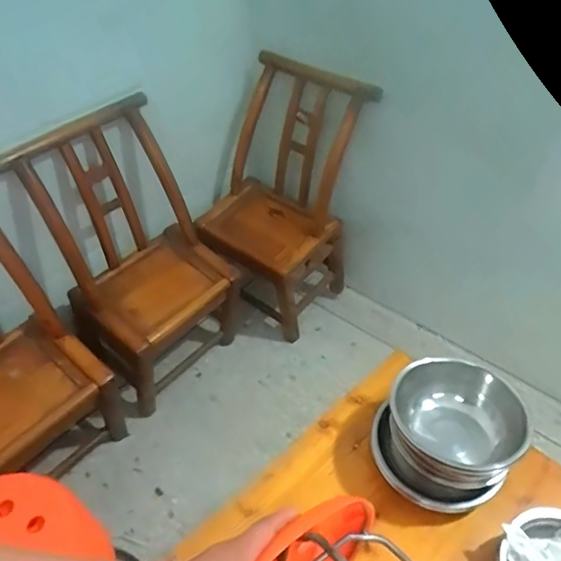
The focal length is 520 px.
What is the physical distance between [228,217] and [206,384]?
0.51m

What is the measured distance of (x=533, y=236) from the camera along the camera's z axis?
5.266 ft

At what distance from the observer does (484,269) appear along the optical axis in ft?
5.37

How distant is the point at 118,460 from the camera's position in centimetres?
145.8

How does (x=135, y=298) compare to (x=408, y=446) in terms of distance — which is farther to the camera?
(x=135, y=298)

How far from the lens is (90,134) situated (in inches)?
46.92

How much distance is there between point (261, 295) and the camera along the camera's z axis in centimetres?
155.5

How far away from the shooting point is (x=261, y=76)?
1.35 meters

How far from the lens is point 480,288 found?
1.66 metres

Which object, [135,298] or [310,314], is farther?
[310,314]

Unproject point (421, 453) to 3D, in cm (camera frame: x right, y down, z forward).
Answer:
(20.4, 25.0, 74.8)

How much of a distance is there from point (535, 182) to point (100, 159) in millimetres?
1236

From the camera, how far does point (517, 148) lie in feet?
4.98

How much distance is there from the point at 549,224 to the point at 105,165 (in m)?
1.30

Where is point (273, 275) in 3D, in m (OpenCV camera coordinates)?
(-0.020, -0.016, 1.490)

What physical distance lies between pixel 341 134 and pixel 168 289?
608 mm

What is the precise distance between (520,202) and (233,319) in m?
0.96

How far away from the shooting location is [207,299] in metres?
1.44

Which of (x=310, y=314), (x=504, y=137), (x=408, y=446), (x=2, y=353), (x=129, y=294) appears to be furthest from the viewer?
(x=310, y=314)

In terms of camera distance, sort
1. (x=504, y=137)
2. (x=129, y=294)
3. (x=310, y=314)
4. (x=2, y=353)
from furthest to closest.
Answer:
1. (x=310, y=314)
2. (x=504, y=137)
3. (x=129, y=294)
4. (x=2, y=353)

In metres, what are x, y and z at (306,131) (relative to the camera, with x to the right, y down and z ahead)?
(0.072, -0.410, 1.424)

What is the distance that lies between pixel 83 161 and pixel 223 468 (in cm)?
92.9

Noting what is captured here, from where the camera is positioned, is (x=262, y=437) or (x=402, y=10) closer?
(x=402, y=10)
